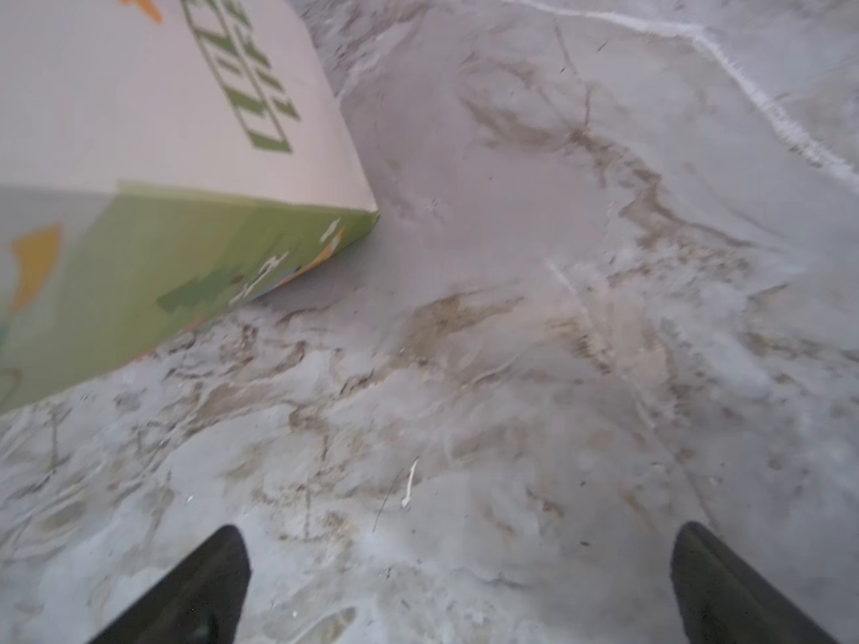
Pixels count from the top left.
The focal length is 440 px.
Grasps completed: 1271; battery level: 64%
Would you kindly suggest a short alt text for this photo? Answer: Printed package on a marbled surface
Is the gripper more to the left than the spot at (47,77) is? (Y/N) Answer: N
How far in the gripper's pointing direction does the spot at (47,77) lie beyond the fingertips? Answer: 0.032 m
In the tool frame, what's the up-or-down component of the offset to the spot at (47,77) from the tool axis? Answer: 0.085 m up
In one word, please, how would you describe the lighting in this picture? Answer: Dim
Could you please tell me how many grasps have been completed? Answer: So far, 1271 grasps have been completed.
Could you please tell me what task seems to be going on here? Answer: Possibly approaching an item on a surface
